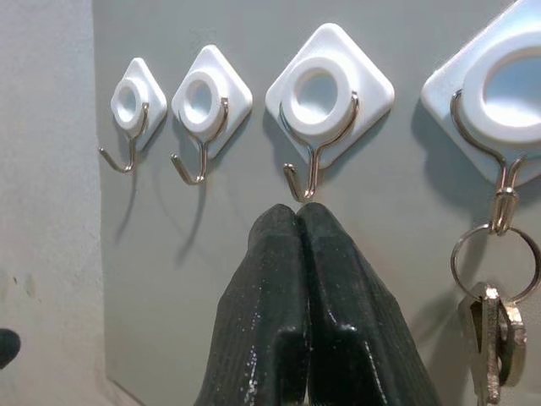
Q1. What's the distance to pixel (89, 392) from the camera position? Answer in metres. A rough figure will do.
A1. 0.27 m

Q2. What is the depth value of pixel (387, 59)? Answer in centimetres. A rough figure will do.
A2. 11 cm

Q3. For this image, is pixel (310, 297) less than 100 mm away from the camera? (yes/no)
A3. yes

